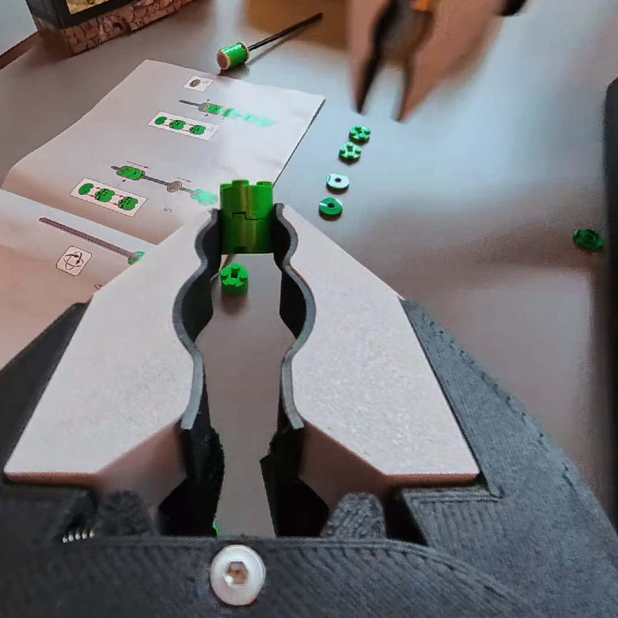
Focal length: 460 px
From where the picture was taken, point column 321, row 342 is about 3.4in away.
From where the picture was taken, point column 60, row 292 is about 9.5in away.
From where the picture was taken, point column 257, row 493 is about 8.3in away.
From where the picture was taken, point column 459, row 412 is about 3.1in away.
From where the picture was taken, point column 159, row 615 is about 2.0in away.
